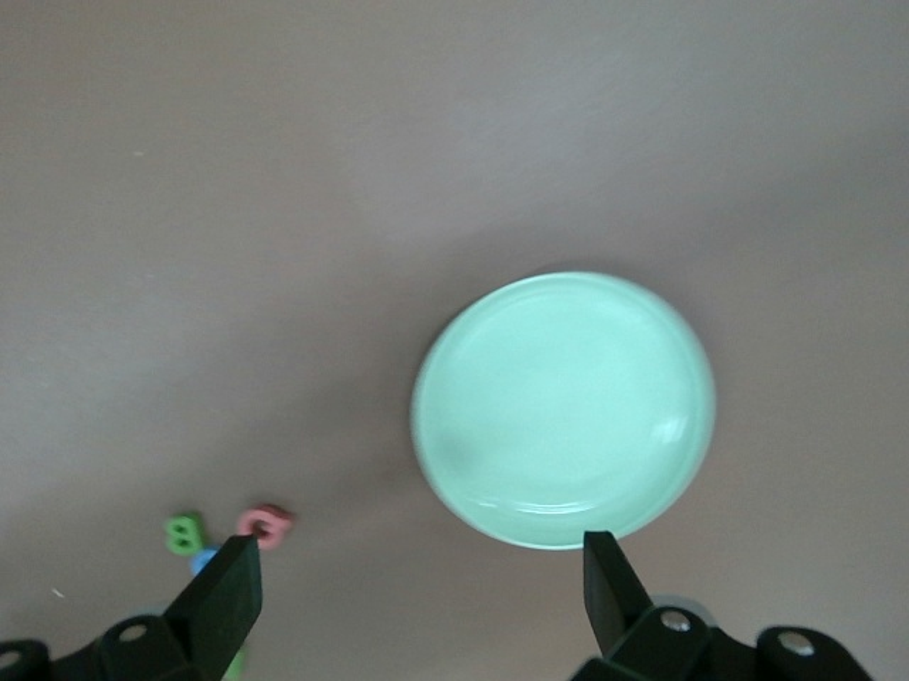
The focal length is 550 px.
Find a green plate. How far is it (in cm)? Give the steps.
Pixel: (563, 412)
Edge pixels: (412, 410), (713, 410)
Size in the image = 713 − 412 = 301 px
True size ≈ 20.2 cm
Distance = focal length × true size ÷ size in the image = 550 × 20.2 ÷ 301 = 36.9 cm
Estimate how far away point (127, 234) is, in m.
0.373
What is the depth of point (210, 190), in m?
0.366
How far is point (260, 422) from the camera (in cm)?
40.2
